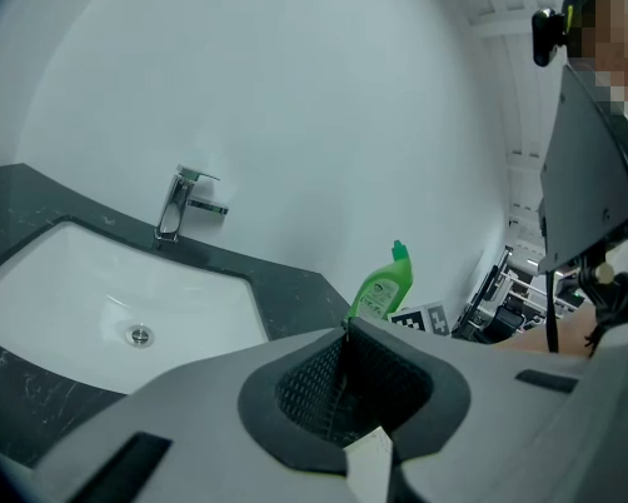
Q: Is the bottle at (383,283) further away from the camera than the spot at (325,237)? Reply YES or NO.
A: NO
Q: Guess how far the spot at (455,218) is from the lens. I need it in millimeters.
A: 1124 mm
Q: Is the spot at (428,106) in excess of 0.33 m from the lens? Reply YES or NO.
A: YES
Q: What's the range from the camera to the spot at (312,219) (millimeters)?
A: 614 mm
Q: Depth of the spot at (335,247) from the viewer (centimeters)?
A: 70.8 cm
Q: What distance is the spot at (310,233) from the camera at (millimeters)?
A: 634 mm
